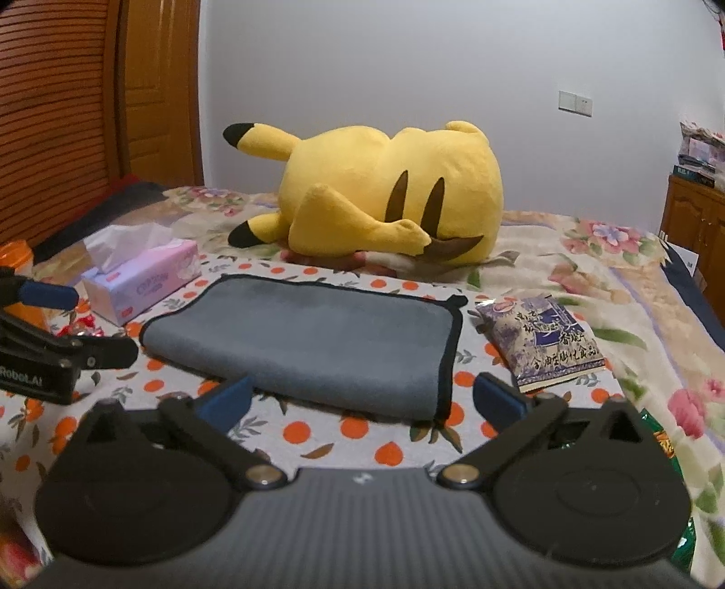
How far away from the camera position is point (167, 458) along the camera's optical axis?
0.054m

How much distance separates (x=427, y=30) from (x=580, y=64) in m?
0.739

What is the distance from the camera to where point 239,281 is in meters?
0.427

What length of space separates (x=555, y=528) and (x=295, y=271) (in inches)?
18.37

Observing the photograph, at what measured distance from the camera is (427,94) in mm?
1322

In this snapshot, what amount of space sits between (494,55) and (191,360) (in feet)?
5.307

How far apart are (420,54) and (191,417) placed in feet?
5.431

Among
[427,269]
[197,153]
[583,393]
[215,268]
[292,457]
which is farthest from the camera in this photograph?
[197,153]

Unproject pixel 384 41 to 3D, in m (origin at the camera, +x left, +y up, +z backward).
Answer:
(-0.093, 1.199, -1.237)

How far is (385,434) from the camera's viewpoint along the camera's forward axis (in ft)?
0.767

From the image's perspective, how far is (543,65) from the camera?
109.0cm

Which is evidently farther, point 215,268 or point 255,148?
point 255,148

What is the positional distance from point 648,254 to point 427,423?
2.487ft

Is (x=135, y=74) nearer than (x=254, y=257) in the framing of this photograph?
No

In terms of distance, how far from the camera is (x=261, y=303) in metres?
0.376

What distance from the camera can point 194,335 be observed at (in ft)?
0.973

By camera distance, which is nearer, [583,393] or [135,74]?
[583,393]

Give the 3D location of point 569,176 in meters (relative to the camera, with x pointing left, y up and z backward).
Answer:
(-0.970, 0.569, -1.300)

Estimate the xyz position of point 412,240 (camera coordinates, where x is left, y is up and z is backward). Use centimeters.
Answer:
(-6.9, 8.1, -47.5)

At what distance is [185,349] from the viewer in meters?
0.280

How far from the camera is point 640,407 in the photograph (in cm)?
24.1

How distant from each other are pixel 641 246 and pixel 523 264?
1.391ft

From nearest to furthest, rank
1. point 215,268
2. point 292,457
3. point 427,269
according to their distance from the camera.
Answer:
point 292,457 → point 215,268 → point 427,269
